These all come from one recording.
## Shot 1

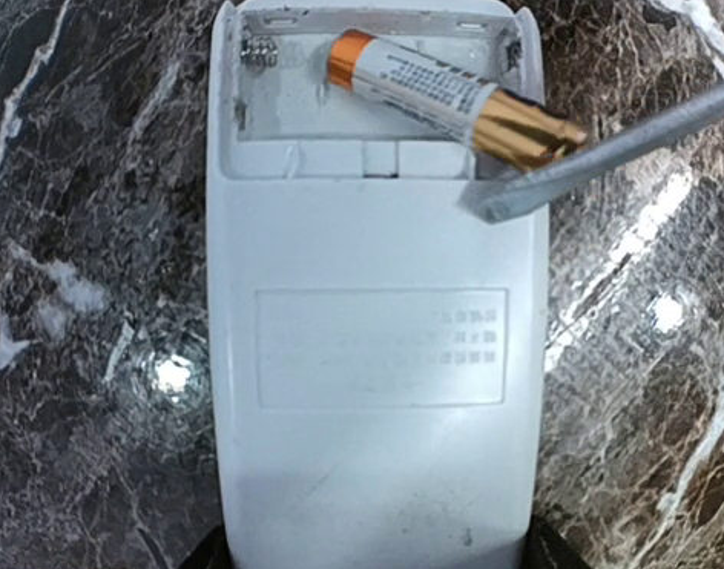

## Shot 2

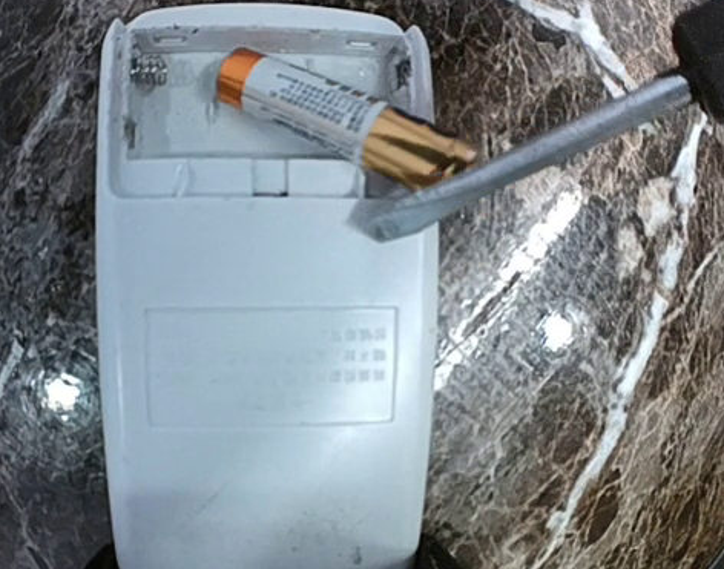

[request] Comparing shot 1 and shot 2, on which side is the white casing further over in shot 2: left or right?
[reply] Left.
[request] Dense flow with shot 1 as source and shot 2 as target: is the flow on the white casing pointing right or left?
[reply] Left.
